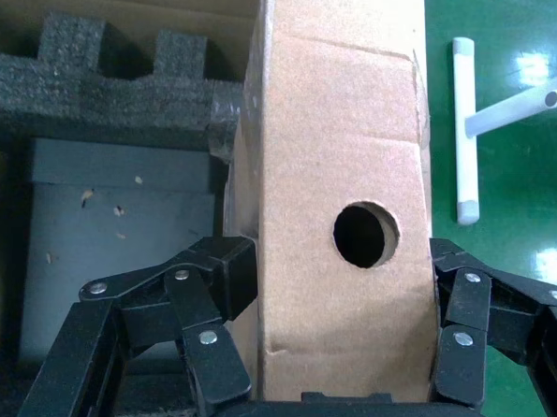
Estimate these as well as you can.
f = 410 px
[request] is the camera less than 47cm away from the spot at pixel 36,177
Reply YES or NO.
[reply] YES
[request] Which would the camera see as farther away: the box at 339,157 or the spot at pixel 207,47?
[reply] The spot at pixel 207,47
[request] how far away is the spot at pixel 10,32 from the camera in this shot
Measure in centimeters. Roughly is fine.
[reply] 35cm
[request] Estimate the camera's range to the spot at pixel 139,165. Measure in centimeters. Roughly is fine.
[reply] 38cm
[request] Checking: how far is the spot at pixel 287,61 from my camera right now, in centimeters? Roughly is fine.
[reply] 12cm
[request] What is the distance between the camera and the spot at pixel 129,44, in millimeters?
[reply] 353mm
